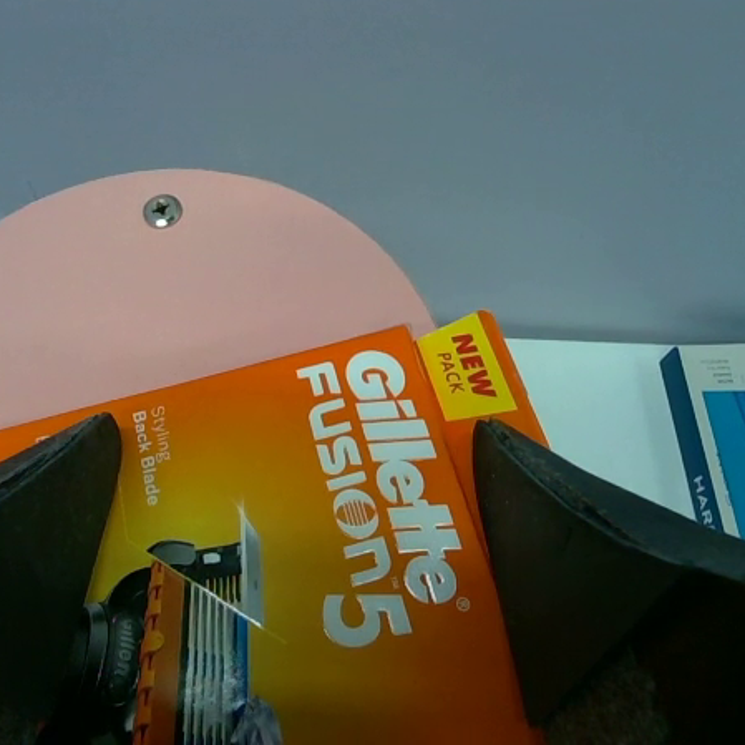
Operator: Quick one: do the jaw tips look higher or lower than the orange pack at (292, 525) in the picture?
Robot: higher
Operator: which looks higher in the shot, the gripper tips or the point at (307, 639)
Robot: the gripper tips
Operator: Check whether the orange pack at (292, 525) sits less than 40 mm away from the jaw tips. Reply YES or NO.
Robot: YES
